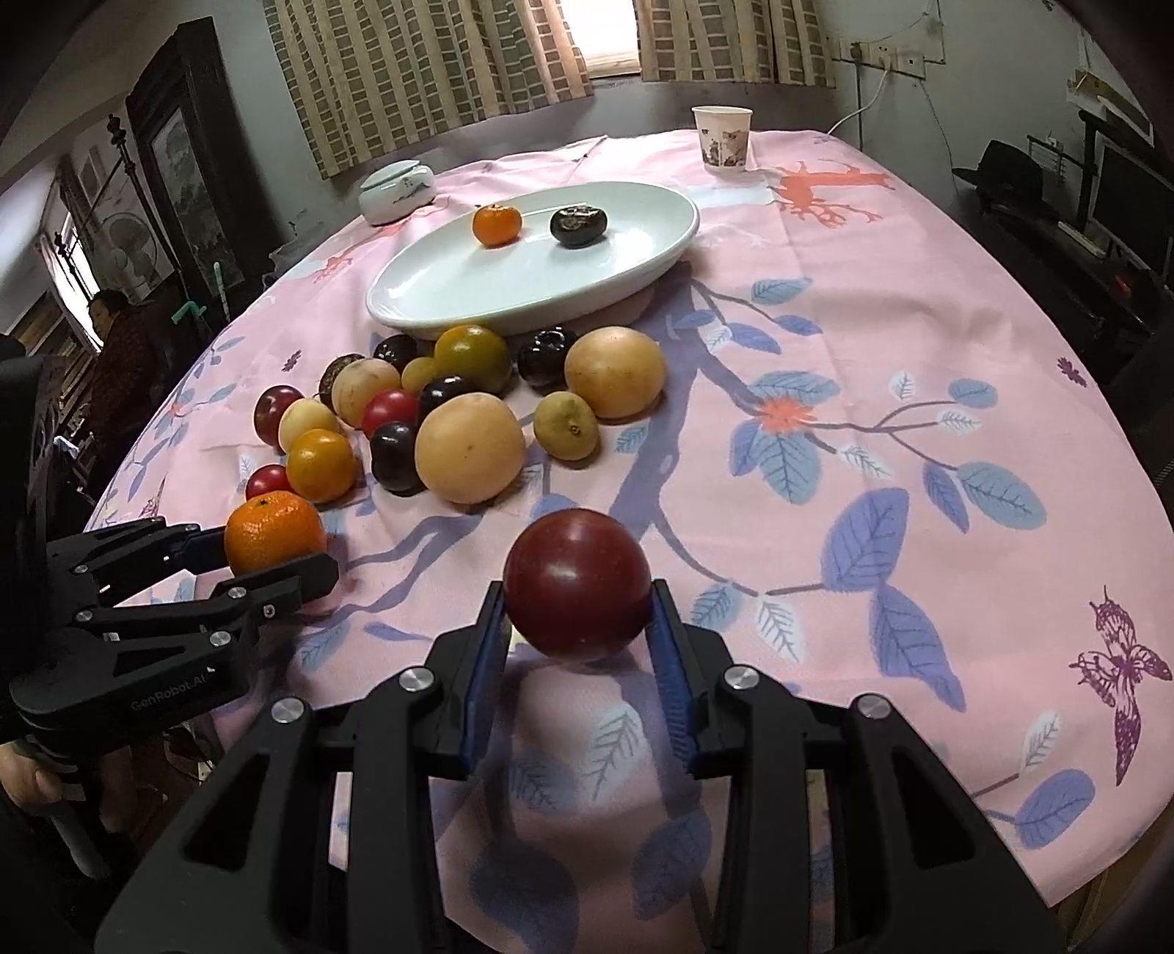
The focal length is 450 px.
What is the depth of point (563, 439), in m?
0.178
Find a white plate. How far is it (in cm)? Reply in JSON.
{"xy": [446, 279], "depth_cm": 33.7}
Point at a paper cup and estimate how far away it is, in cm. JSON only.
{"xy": [723, 127], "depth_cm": 37.5}
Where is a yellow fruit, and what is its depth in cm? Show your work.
Pixel: (470, 445)
Endpoints: (420, 479), (517, 421)
Span in the image = sqrt((517 - 420)^2 + (479 - 421)^2) = 113 px
Actual span: about 4.5 cm
Distance = focal length * actual span / span in the image = 450 * 4.5 / 113 = 17.9 cm
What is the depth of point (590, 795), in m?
0.087
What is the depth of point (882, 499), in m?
0.139
